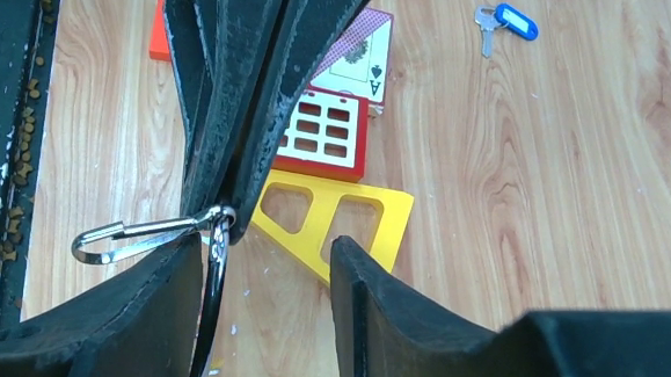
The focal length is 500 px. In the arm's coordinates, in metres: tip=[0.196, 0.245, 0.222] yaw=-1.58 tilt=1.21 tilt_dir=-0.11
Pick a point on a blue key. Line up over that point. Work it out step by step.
Blue key: pixel (509, 16)
Spot straight below the gripper: (205, 301)
Offset right in the picture ~ 0.267 m
Offset up in the picture ~ 0.261 m
Picture right, in the arm's axes = (cos(yaw), sin(yaw)) = (cos(-1.58), sin(-1.58)) = (-0.009, -1.000)
Picture up, in the arm's axes = (-sin(yaw), cos(yaw)) = (1.000, -0.009)
Move = offset right * picture right + offset up * picture up = 0.267 * (-0.009, -1.000) + 0.261 * (1.000, -0.009) = (0.259, -0.269) m
Target = tip + move = (0.196, 0.245) + (0.259, -0.269) = (0.455, -0.024) m
Distance to move = sqrt(0.259**2 + (-0.269)**2) = 0.373 m
Lined up before the move (within 0.02 m)? 0.373 >= 0.02, so no
